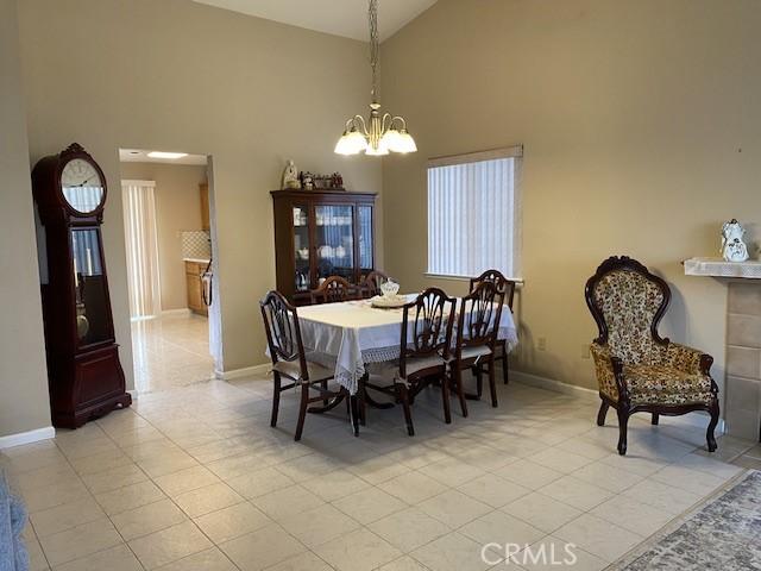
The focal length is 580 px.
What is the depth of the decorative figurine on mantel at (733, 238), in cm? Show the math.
Endpoints: (731, 219), (738, 262)
Physical size ≈ 27.1 cm
Apparent size = √((738 - 731)² + (262 - 219)²) = 44 px
Distance from the camera = focal length × physical size / apparent size = 580 × 27.1 / 44 = 357.2 cm
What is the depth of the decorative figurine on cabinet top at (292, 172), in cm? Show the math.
Endpoints: (291, 159), (291, 189)
Physical size ≈ 28.0 cm
Apparent size = 189 - 159 = 30 px
Distance from the camera = focal length × physical size / apparent size = 580 × 28.0 / 30 = 541.3 cm
